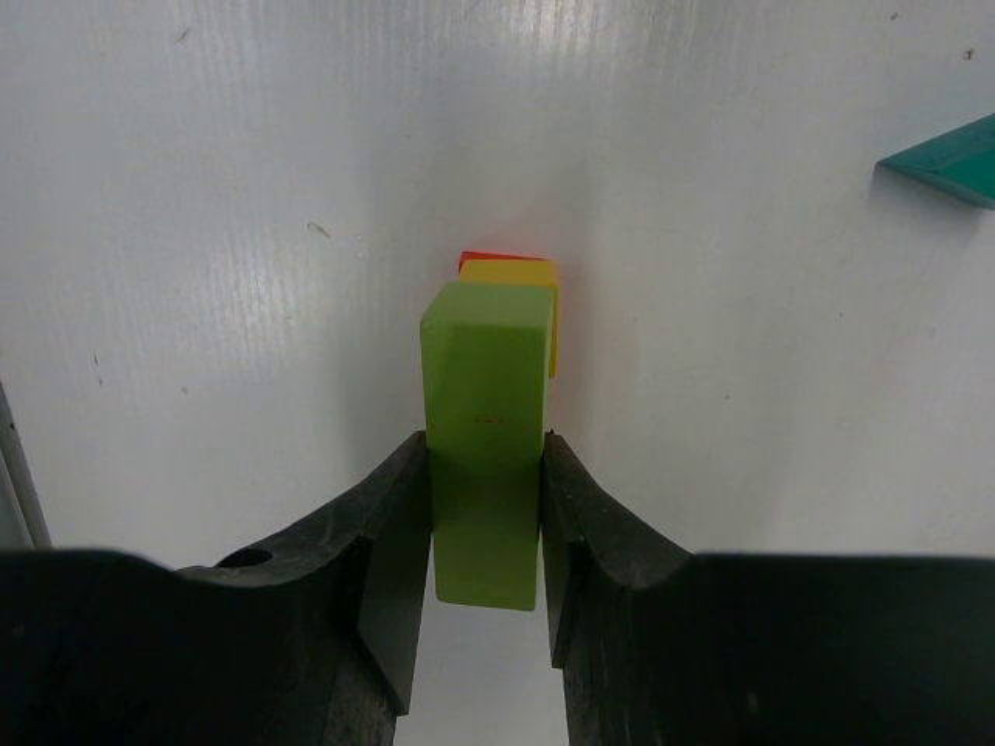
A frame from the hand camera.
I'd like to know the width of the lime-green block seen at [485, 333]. Approximately 23 mm.
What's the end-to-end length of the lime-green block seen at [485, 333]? My estimate is 76 mm.
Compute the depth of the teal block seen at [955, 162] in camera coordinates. Looks like 143 mm.
